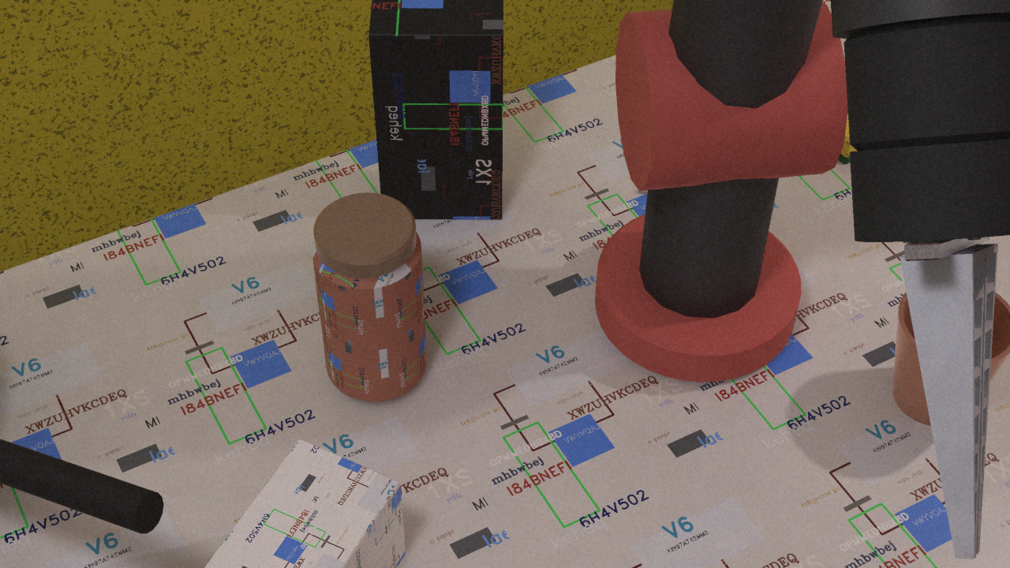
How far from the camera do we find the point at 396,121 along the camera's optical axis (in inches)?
40.28

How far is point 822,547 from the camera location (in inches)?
35.74

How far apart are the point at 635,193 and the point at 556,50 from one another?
24.41 inches

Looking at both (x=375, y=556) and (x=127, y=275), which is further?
(x=127, y=275)

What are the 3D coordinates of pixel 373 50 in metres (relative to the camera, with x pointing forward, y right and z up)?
(0.978, -0.086, 0.152)

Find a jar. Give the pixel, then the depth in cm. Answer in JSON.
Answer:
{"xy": [370, 296], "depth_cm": 89.8}

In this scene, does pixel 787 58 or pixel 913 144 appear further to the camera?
pixel 787 58

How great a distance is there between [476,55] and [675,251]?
0.600 ft

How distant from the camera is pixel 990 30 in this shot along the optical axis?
54.9 centimetres

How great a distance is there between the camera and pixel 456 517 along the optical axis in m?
0.920

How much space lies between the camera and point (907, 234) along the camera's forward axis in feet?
1.842

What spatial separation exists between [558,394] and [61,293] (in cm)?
35.4

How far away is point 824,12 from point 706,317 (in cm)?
22.1

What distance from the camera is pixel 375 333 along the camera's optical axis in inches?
36.35

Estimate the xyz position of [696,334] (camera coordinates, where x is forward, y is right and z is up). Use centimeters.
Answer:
(97.5, 12.4, -3.3)

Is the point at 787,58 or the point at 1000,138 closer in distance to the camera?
the point at 1000,138

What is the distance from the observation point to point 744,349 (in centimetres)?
97.1

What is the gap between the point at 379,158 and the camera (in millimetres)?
1049
